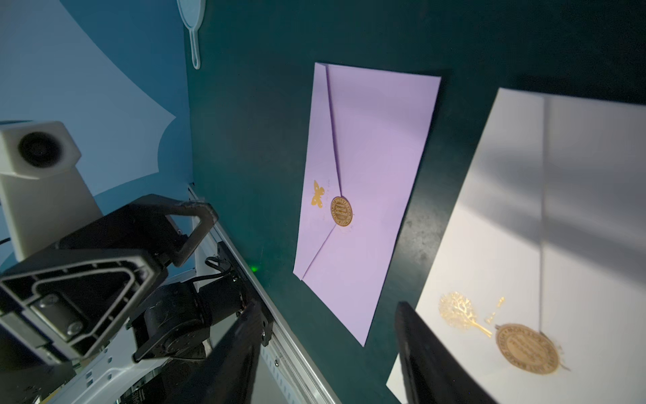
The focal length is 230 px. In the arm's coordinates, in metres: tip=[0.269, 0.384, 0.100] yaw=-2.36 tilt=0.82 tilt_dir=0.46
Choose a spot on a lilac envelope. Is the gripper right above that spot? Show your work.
Lilac envelope: pixel (371, 112)
Spot straight below the gripper: (418, 246)
Error right in the image ≈ -0.042 m
Error up in the image ≈ 0.084 m
Image right, in the arm's axes = (cos(yaw), sin(yaw)) = (cos(-2.36), sin(-2.36)) = (-0.710, -0.704)
Image up, in the arm's axes = (-sin(yaw), cos(yaw)) = (0.704, -0.710)
Move = error right × image right + error up × image up = -0.042 × (-0.710, -0.704) + 0.084 × (0.704, -0.710) = (0.089, -0.030) m
Goal = tip + move = (0.269, 0.384) + (0.089, -0.030) = (0.358, 0.354) m
Distance to move = √(0.089² + (-0.030)²) = 0.094 m
Lined up (within 0.02 m)? 0.094 ≥ 0.02, so no
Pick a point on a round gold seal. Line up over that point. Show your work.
Round gold seal: pixel (339, 206)
Spot straight below the gripper: (418, 246)
Error right in the image ≈ -0.073 m
Error up in the image ≈ 0.010 m
Image right, in the arm's axes = (cos(yaw), sin(yaw)) = (cos(-2.36), sin(-2.36)) = (-0.710, -0.704)
Image up, in the arm's axes = (-sin(yaw), cos(yaw)) = (0.704, -0.710)
Move = error right × image right + error up × image up = -0.073 × (-0.710, -0.704) + 0.010 × (0.704, -0.710) = (0.059, 0.044) m
Goal = tip + move = (0.269, 0.384) + (0.059, 0.044) = (0.328, 0.428) m
Distance to move = √(0.059² + 0.044²) = 0.074 m
Lined up before moving (within 0.02 m)? 0.074 ≥ 0.02, so no
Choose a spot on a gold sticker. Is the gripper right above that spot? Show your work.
Gold sticker: pixel (526, 347)
Spot straight below the gripper: (418, 246)
Error right in the image ≈ 0.061 m
Error up in the image ≈ -0.034 m
Image right, in the arm's axes = (cos(yaw), sin(yaw)) = (cos(-2.36), sin(-2.36)) = (-0.710, -0.704)
Image up, in the arm's axes = (-sin(yaw), cos(yaw)) = (0.704, -0.710)
Move = error right × image right + error up × image up = 0.061 × (-0.710, -0.704) + (-0.034) × (0.704, -0.710) = (-0.067, -0.019) m
Goal = tip + move = (0.269, 0.384) + (-0.067, -0.019) = (0.202, 0.365) m
Distance to move = √((-0.067)² + (-0.019)²) = 0.070 m
Lined up (within 0.02 m)? 0.070 ≥ 0.02, so no
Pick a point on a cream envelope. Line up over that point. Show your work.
Cream envelope: pixel (543, 240)
Spot straight below the gripper: (418, 246)
Error right in the image ≈ 0.059 m
Error up in the image ≈ 0.024 m
Image right, in the arm's axes = (cos(yaw), sin(yaw)) = (cos(-2.36), sin(-2.36)) = (-0.710, -0.704)
Image up, in the arm's axes = (-sin(yaw), cos(yaw)) = (0.704, -0.710)
Move = error right × image right + error up × image up = 0.059 × (-0.710, -0.704) + 0.024 × (0.704, -0.710) = (-0.025, -0.059) m
Goal = tip + move = (0.269, 0.384) + (-0.025, -0.059) = (0.244, 0.325) m
Distance to move = √((-0.025)² + (-0.059)²) = 0.064 m
Lined up before moving (within 0.02 m)? 0.064 ≥ 0.02, so no
